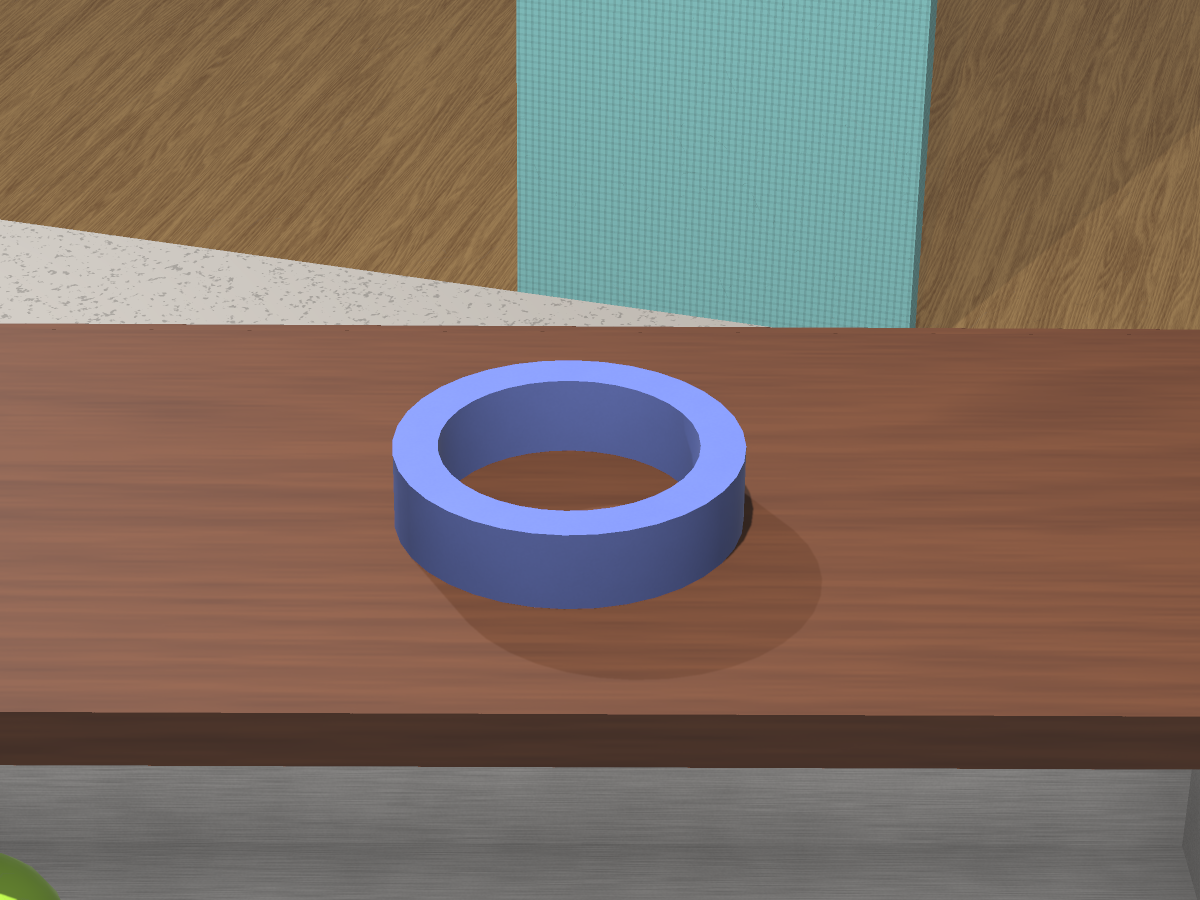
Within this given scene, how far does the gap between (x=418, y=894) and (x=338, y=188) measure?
3.07 m

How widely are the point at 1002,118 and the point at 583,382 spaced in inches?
130.67

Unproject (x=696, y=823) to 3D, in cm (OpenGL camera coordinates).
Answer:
(3.0, -11.5, -95.0)

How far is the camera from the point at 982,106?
4201 mm

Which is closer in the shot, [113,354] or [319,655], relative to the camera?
[319,655]

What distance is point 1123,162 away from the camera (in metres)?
4.04

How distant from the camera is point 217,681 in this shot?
2.701 ft

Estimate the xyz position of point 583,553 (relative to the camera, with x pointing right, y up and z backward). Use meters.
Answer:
(-0.005, -0.029, -0.847)

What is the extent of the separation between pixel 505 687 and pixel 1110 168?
3.31 m

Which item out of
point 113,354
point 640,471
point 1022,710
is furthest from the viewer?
point 113,354

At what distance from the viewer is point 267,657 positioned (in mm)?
833

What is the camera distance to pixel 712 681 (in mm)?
825

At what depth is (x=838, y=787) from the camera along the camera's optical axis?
0.94 meters

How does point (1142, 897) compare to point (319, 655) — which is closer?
point (319, 655)

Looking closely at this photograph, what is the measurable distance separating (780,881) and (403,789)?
0.389ft

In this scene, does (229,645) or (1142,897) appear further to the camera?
(1142,897)

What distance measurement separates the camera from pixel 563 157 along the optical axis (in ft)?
11.63

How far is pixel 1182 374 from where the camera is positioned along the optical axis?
0.98 metres

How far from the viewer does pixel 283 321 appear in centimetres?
182.1

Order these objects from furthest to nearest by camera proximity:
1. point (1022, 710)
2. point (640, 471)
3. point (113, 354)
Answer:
point (113, 354) → point (640, 471) → point (1022, 710)

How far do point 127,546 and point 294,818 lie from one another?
116mm

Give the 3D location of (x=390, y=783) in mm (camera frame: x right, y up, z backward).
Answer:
(-64, -102, -942)

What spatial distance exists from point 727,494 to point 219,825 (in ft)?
0.66
